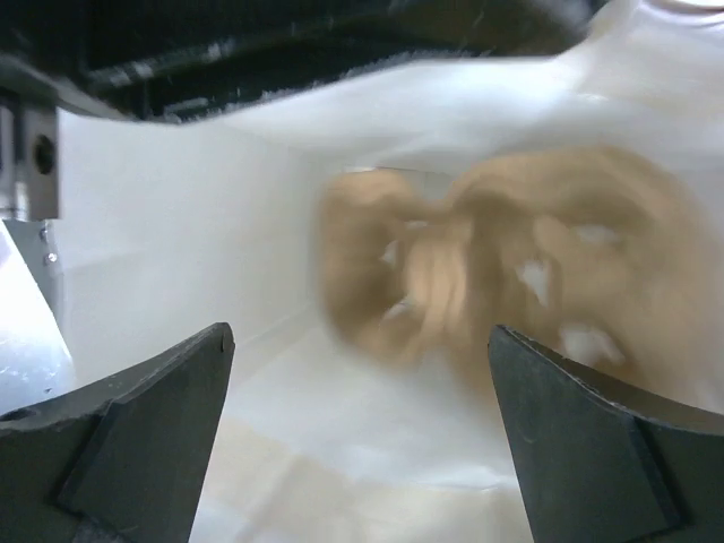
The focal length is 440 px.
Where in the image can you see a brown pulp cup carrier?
(509, 260)

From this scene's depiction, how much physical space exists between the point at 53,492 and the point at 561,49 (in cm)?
10.5

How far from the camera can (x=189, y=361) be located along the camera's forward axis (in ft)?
0.37

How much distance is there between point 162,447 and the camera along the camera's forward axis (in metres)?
0.10

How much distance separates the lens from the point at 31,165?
2.58 inches

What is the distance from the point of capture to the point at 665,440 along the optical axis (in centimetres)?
6.3

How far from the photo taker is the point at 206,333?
0.13 meters

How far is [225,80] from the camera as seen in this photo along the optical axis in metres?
0.07

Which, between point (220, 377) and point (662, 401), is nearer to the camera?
point (662, 401)

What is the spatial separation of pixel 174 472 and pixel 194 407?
0.64 inches

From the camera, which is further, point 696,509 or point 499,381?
point 499,381

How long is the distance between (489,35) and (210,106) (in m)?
0.05

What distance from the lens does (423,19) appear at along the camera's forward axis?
0.203ft

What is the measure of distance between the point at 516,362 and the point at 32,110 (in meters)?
0.12

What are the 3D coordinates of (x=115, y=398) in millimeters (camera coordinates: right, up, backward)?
(-48, -24, -85)

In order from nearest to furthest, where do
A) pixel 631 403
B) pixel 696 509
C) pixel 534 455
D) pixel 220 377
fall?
pixel 696 509, pixel 631 403, pixel 534 455, pixel 220 377

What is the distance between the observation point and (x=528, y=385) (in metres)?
0.12

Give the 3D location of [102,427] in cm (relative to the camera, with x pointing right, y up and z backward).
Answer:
(-4.6, -2.6, -7.6)
